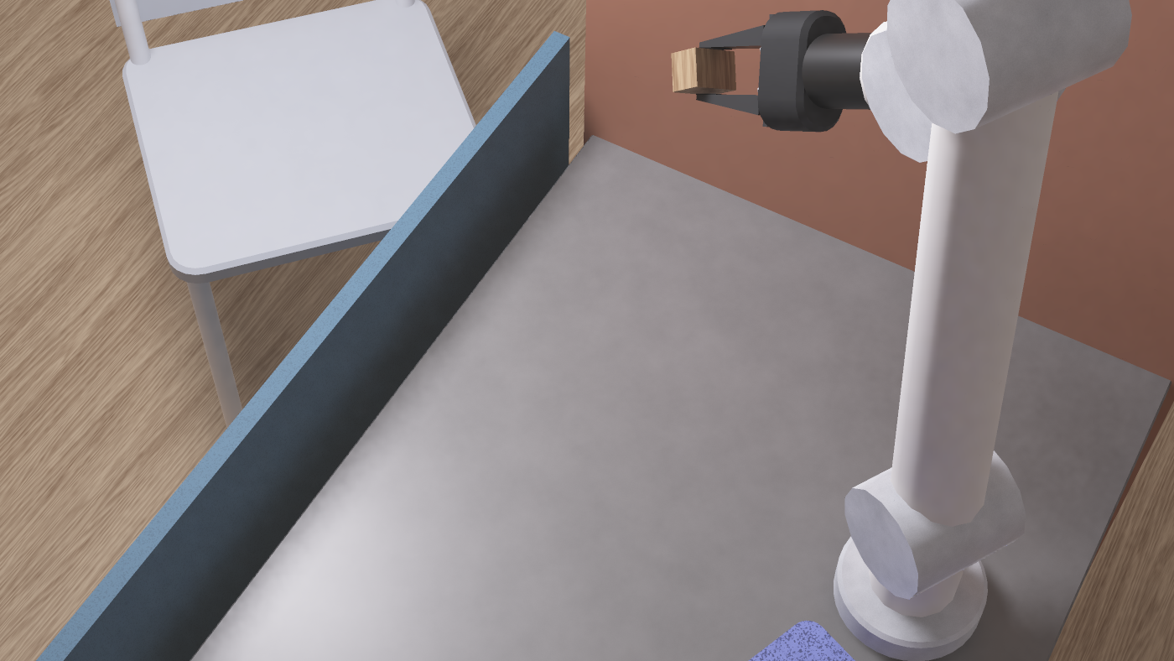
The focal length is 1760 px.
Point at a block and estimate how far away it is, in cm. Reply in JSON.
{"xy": [703, 71], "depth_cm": 156.4}
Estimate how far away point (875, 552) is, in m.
1.54
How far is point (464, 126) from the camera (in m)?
2.38
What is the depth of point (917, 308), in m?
1.33
